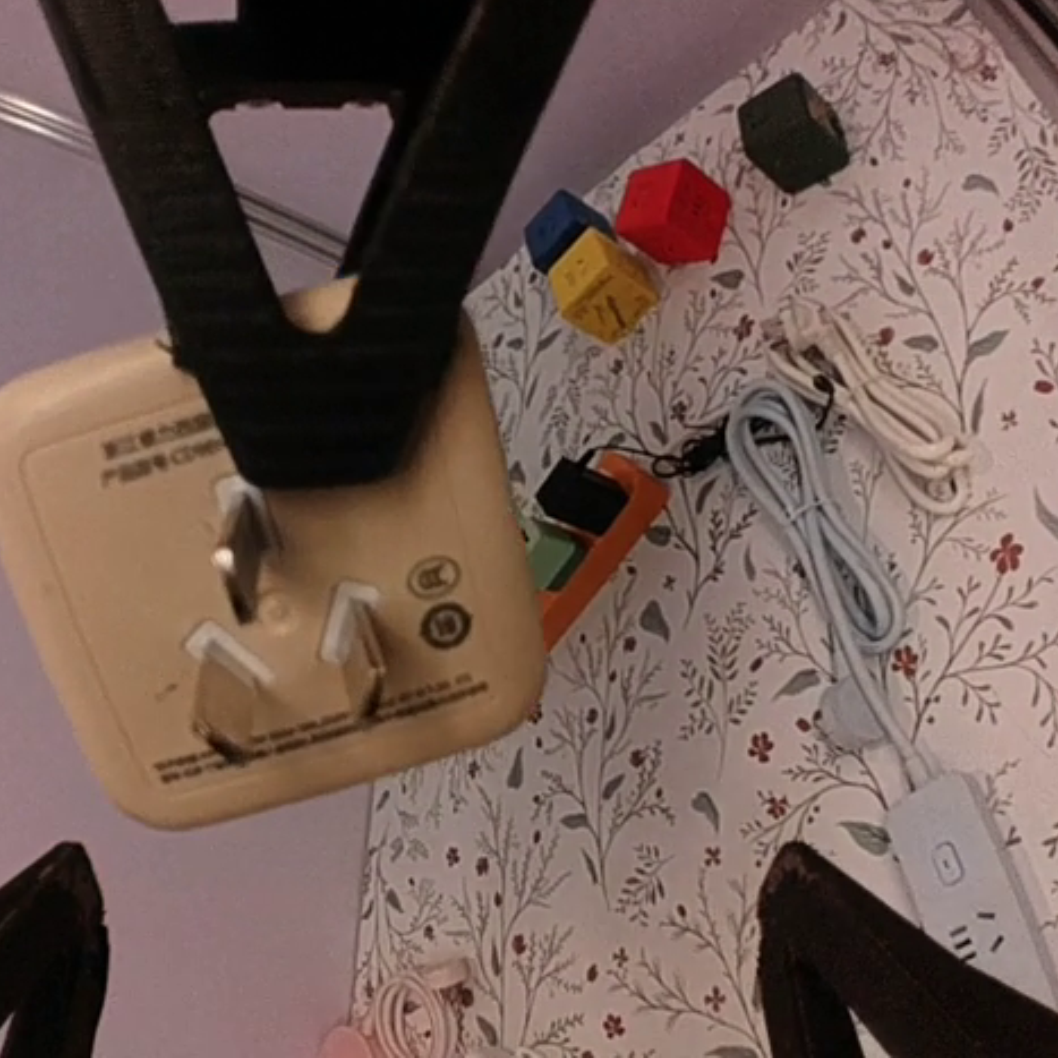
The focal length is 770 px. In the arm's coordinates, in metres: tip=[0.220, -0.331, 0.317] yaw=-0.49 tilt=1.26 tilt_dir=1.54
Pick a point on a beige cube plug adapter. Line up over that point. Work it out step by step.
Beige cube plug adapter: pixel (257, 651)
Where the gripper would land: (1007, 862)
Offset right in the picture ≈ 0.015 m (measured parallel to the ground, though from here the point appears left of the landing spot)
Offset up in the picture ≈ 0.024 m
Picture right, in the arm's axes = (cos(yaw), sin(yaw)) = (cos(-0.49), sin(-0.49)) = (0.882, -0.471)
Picture up, in the arm's axes = (-sin(yaw), cos(yaw)) = (0.471, 0.882)
Move = offset right × picture right + offset up × picture up = 0.015 × (0.882, -0.471) + 0.024 × (0.471, 0.882) = (0.025, 0.014) m
New position = tip + move = (0.220, -0.331) + (0.025, 0.014) = (0.245, -0.317) m
Distance to move = √(0.025² + 0.014²) = 0.029 m
Lined up to begin with (within 0.02 m)? 0.029 ≥ 0.02, so no
